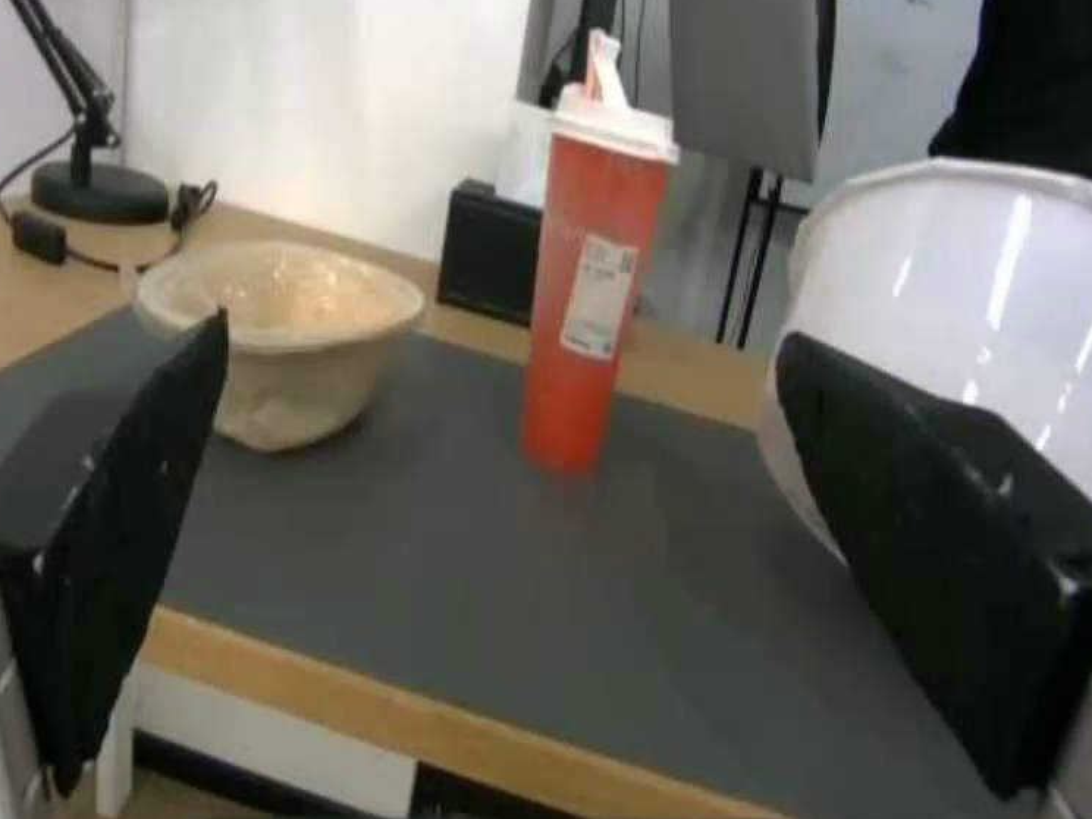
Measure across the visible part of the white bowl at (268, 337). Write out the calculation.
Actual size: about 14.7 cm
Edges: (138, 283), (377, 383)
Size in pixels = sqrt((377 - 138)^2 + (383 - 283)^2) = 259 px
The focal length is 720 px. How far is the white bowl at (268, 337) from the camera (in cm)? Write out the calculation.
Distance from the camera = focal length * actual size / size in pixels = 720 * 14.7 / 259 = 40.9 cm
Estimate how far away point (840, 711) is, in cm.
34.4
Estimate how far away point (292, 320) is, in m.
0.526
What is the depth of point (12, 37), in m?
0.948
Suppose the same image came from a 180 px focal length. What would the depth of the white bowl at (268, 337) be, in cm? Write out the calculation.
Distance from the camera = focal length * actual size / size in pixels = 180 * 14.7 / 259 = 10.2 cm
